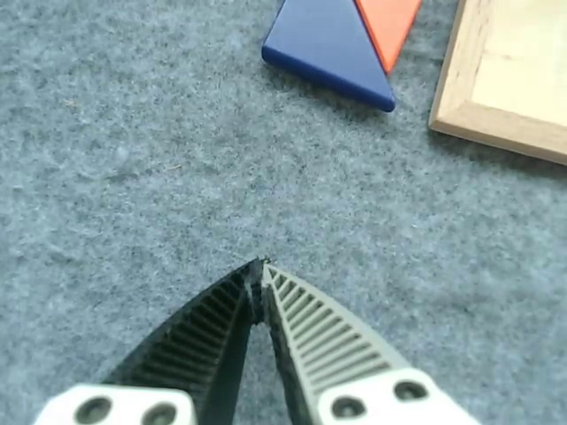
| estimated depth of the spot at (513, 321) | 12.4cm. |
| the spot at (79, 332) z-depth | 12.7cm. |
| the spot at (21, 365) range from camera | 12.7cm. |
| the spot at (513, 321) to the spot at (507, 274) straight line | 1.5cm. |
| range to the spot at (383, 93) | 12.8cm. |
